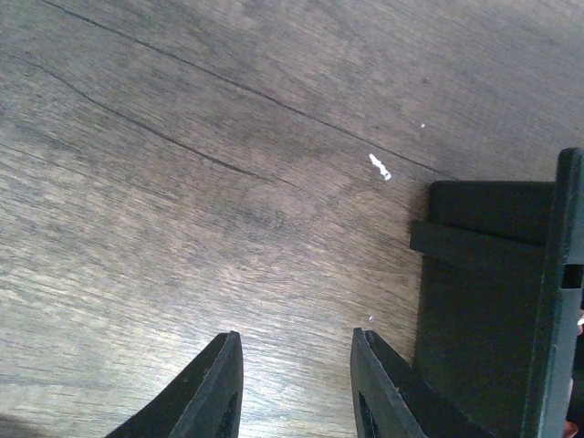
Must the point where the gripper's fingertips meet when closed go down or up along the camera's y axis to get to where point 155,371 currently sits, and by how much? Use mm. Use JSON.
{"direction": "down", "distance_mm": 30}

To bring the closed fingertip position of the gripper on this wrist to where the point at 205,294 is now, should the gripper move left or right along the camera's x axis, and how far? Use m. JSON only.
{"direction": "left", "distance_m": 0.039}

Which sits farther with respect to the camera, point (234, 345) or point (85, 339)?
point (85, 339)

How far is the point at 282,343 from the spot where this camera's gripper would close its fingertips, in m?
0.073

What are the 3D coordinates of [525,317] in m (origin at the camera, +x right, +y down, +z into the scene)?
(0.073, 0.030, 0.113)

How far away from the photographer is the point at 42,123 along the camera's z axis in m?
0.131

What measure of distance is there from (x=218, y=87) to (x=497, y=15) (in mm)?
139

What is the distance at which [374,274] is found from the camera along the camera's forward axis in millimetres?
171

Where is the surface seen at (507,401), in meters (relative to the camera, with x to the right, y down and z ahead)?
(0.072, 0.060, 0.119)

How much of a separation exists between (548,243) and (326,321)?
0.322 feet

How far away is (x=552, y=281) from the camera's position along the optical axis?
0.099m

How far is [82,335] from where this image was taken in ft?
0.471

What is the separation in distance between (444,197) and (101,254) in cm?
14.6

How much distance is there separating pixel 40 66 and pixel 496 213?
173mm

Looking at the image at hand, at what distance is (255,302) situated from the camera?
15.9cm

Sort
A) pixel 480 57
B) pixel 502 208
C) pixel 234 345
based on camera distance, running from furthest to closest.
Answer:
pixel 480 57 → pixel 502 208 → pixel 234 345

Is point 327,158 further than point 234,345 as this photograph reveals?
Yes

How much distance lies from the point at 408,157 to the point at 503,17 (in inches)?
3.29

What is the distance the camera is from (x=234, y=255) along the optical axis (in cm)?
15.4

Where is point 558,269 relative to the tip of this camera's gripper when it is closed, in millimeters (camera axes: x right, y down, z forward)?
(72, -22, 2)

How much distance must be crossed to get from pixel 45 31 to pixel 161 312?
0.376 feet

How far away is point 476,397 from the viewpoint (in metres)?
0.135

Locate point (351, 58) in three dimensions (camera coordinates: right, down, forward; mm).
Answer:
(25, -72, 156)

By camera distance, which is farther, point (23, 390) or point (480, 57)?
point (480, 57)

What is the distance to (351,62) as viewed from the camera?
0.513 ft

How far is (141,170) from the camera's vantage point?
141 millimetres

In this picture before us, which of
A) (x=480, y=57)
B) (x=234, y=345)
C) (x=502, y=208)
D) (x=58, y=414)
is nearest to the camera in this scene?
(x=234, y=345)
